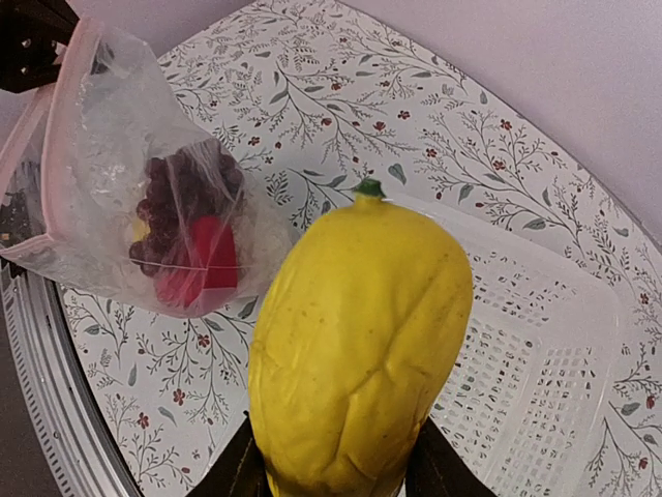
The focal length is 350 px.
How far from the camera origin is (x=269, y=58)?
549 millimetres

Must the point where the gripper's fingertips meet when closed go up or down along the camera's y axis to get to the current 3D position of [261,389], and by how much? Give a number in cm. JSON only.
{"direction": "up", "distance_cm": 2.2}

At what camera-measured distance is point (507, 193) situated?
0.39 meters

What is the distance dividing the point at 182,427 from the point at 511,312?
38.3 cm

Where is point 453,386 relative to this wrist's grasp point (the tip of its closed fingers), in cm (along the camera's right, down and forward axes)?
(11.9, 8.8, 22.5)

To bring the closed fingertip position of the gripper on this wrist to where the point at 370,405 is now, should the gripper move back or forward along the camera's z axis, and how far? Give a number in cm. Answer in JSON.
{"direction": "back", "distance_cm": 3.3}

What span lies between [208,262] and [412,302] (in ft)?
0.81

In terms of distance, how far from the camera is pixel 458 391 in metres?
0.32

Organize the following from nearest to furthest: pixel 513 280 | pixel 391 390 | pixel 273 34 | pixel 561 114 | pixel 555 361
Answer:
1. pixel 391 390
2. pixel 555 361
3. pixel 513 280
4. pixel 561 114
5. pixel 273 34

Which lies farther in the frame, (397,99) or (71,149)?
(397,99)

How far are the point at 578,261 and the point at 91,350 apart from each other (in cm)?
62.9

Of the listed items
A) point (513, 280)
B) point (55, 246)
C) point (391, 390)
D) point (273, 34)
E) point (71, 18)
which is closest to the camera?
point (391, 390)

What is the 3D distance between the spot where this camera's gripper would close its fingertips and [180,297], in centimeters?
22.2

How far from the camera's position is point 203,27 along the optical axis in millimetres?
674

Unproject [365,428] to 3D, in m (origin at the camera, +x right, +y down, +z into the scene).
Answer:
(0.006, 0.035, 0.061)

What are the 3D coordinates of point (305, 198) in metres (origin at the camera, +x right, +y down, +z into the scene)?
(-0.033, -0.058, 0.426)

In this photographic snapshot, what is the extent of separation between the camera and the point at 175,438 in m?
0.33

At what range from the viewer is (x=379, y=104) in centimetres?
47.0

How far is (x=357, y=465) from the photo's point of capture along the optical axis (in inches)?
2.46

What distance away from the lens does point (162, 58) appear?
2.021 ft

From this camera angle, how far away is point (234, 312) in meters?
0.38

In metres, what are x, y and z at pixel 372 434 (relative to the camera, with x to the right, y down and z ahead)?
(0.008, 0.037, 0.062)

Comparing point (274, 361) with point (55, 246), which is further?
point (55, 246)

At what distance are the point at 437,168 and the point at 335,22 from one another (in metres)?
0.38

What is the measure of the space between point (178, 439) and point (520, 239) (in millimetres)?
404

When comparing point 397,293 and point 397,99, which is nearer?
point 397,293

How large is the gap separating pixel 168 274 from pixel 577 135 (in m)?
0.51
